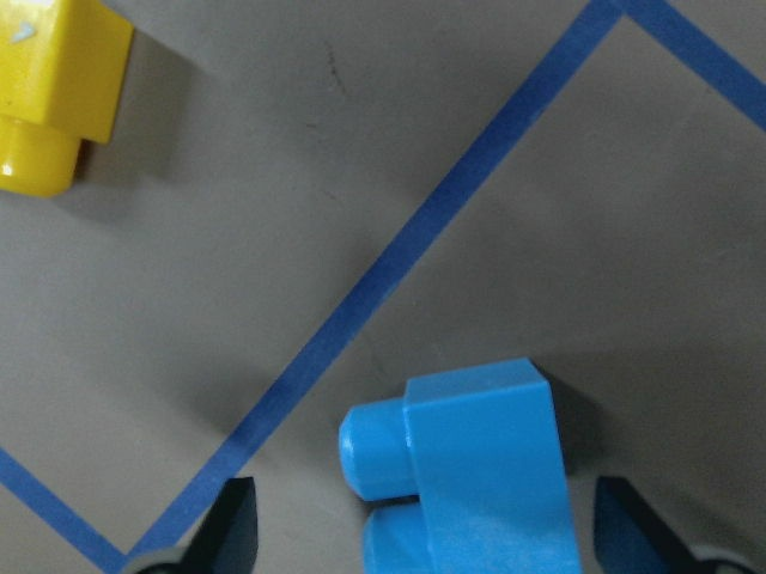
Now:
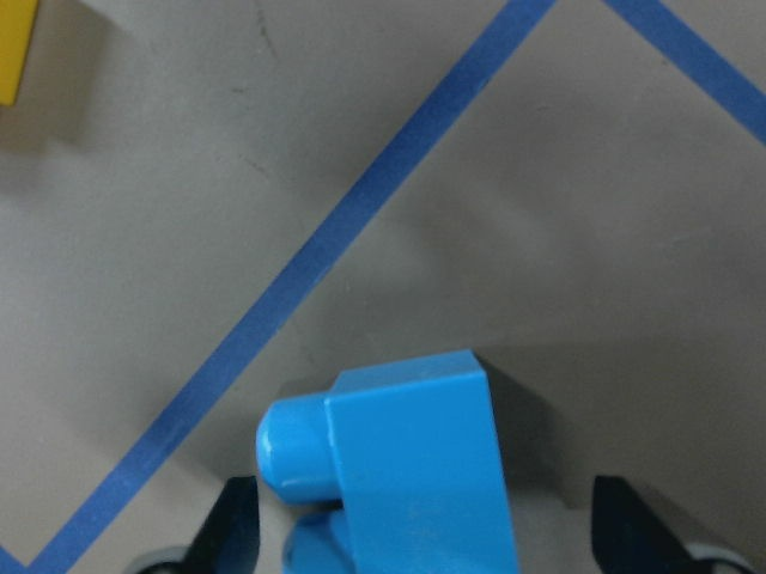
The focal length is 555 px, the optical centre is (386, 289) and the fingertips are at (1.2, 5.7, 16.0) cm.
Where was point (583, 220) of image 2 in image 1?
[633, 236]
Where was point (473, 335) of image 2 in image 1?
[530, 344]
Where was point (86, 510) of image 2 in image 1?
[179, 503]
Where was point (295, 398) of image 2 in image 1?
[372, 404]
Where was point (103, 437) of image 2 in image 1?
[192, 439]
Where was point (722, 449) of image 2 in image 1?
[758, 448]
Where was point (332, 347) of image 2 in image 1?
[399, 356]
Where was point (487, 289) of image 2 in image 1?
[543, 302]
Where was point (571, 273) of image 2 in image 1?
[621, 285]
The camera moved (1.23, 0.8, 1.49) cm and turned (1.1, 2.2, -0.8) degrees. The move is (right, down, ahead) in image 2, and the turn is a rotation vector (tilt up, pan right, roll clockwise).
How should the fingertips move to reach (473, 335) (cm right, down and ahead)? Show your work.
In image 1: (530, 344)
Lens distortion: small
Corrected for the turn = (530, 344) rotated by (-1.1, -2.2, 0.8) degrees = (507, 356)
Parallax in x = 507 - 473 = 34 px
Pixels from centre = 507 - 386 = 121 px
Depth = (focal length × move right - pixels from centre × move ahead) / parallax = (555 × 1.23 - 121 × 1.49) / 34 = (682.65 - 180.29) / 34 = 502.36 / 34 = 14.8 cm
Right of the camera = (x - centre x) × depth / focal length = (473 - 386) × 14.8 / 555 = 2.3 cm
Down from the camera = (y - centre y) × depth / focal length = (335 - 289) × 14.8 / 555 = 1.2 cm
Offset = (right, down, depth) - fingertips = (2.3, 1.2, 14.8) - (1.2, 5.7, 16.0) = (1.1, -4.5, -1.2) cm
Is that point where the fingertips would close? no
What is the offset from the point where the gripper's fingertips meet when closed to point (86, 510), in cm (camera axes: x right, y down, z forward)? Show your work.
In image 1: (179, 503)
Lens distortion: small
Corrected for the turn = (179, 503) rotated by (-1.1, -2.2, 0.8) degrees = (150, 516)
Parallax in x = 150 - 86 = 64 px
Pixels from centre = 150 - 386 = -236 px
Depth = (focal length × move right - pixels from centre × move ahead) / parallax = (555 × 1.23 - (-236) × 1.49) / 64 = (682.65 - (-351.64)) / 64 = 1034.29 / 64 = 16.2 cm
Right of the camera = (x - centre x) × depth / focal length = (86 - 386) × 16.2 / 555 = -8.8 cm
Down from the camera = (y - centre y) × depth / focal length = (510 - 289) × 16.2 / 555 = 6.5 cm
Offset = (right, down, depth) - fingertips = (-8.8, 6.5, 16.2) - (1.2, 5.7, 16.0) = (-10.0, 0.8, 0.2) cm
Is that point where the fingertips would close? no
